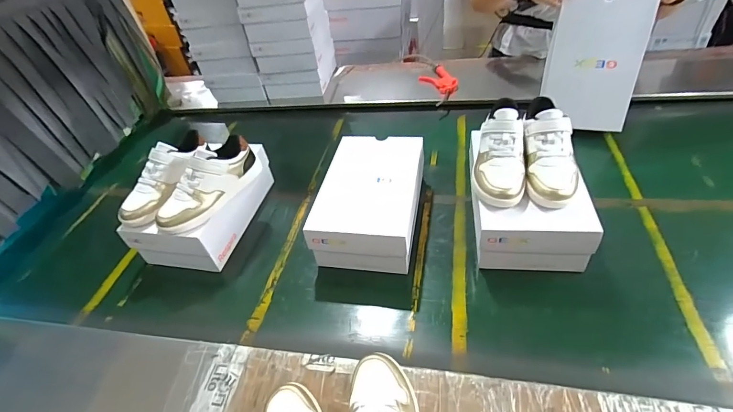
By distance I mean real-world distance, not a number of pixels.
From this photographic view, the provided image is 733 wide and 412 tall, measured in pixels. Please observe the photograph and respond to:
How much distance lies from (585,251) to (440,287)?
252 mm

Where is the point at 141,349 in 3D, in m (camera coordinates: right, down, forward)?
(-0.376, 0.239, 0.637)

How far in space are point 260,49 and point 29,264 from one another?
31.89 inches

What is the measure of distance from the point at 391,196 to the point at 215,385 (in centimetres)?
42.9

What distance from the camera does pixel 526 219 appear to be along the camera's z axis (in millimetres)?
641

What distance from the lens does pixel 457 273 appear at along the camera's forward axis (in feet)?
2.336

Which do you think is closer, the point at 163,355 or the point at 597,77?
the point at 163,355

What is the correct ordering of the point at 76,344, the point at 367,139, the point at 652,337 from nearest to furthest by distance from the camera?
the point at 652,337
the point at 76,344
the point at 367,139

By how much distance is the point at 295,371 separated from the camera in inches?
22.80

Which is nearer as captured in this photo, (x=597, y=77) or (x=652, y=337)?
(x=652, y=337)

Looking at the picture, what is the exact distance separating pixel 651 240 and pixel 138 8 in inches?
103.21

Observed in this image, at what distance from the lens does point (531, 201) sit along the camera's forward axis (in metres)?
0.668

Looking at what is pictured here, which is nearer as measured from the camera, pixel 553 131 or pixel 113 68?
pixel 553 131

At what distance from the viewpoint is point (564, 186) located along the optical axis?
0.647 m

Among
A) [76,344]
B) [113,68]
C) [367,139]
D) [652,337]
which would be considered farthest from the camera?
[113,68]

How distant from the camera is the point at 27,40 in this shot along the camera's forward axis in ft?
2.972

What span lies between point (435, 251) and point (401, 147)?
0.780 feet

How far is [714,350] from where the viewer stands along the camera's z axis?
588mm

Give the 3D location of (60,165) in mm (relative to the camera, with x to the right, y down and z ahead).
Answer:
(-793, -106, 988)

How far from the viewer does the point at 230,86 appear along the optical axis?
125.4 centimetres

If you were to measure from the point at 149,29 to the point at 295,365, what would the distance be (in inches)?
96.14

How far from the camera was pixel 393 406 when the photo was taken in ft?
1.546

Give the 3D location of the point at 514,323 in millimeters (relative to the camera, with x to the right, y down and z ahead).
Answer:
(245, 195, 630)
